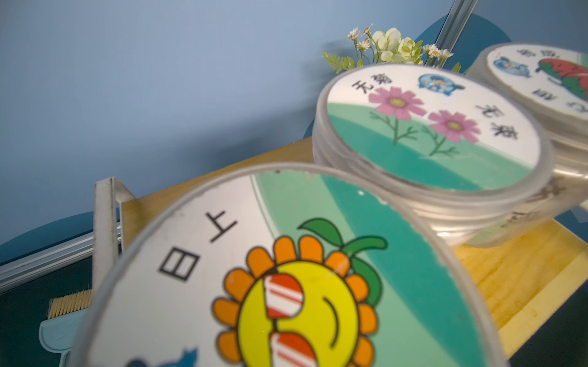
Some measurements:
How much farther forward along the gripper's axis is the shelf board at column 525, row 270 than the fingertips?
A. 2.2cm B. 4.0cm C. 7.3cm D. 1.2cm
B.
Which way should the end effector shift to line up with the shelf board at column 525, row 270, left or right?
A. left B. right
B.
